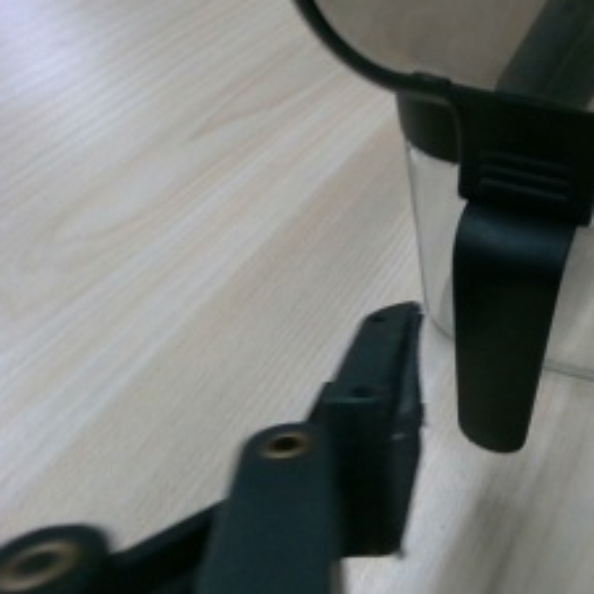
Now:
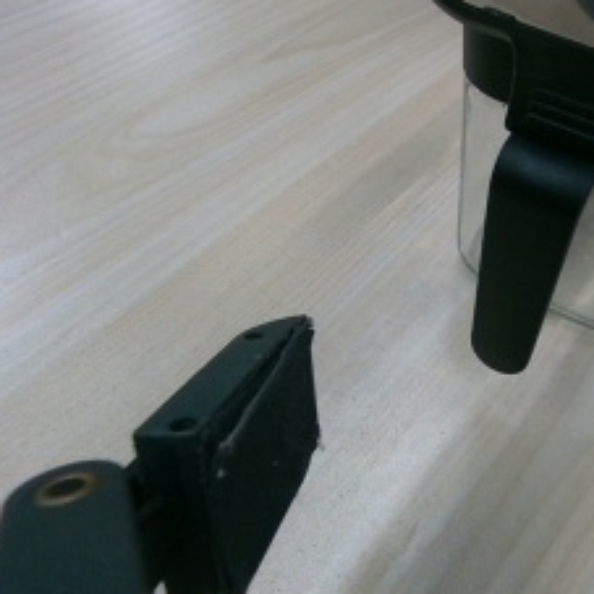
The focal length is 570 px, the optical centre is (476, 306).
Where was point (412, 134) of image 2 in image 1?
[359, 193]
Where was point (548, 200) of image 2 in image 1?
[521, 272]
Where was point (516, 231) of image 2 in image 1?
[491, 309]
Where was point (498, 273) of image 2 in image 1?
[477, 354]
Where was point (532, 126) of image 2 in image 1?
[490, 193]
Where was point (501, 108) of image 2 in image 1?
[450, 170]
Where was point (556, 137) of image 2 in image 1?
[518, 201]
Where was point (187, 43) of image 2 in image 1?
[106, 131]
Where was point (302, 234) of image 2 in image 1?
[257, 323]
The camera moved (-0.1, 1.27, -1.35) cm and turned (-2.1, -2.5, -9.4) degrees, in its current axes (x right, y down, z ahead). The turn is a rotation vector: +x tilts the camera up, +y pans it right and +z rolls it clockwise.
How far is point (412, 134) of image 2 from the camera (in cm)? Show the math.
Match in image 1: (359, 193)
Lens distortion: small
Corrected for the turn = (359, 193) rotated by (2.1, 2.5, 9.4) degrees = (405, 156)
Disparity in y = 156 - 134 = 22 px
Pixels from centre = 156 - 306 = -150 px
Depth = (focal length * move down - pixels from centre * move ahead) / disparity = (570 * 1.27 - (-150) * (-1.35)) / 22 = (723.9 - 202.5) / 22 = 521.4 / 22 = 23.7 cm
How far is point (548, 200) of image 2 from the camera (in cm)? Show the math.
Match in image 1: (521, 272)
Lens distortion: small
Corrected for the turn = (521, 272) rotated by (2.1, 2.5, 9.4) degrees = (553, 261)
Disparity in y = 261 - 200 = 61 px
Pixels from centre = 261 - 306 = -45 px
Depth = (focal length * move down - pixels from centre * move ahead) / disparity = (570 * 1.27 - (-45) * (-1.35)) / 61 = (723.9 - 60.75) / 61 = 663.15 / 61 = 10.9 cm
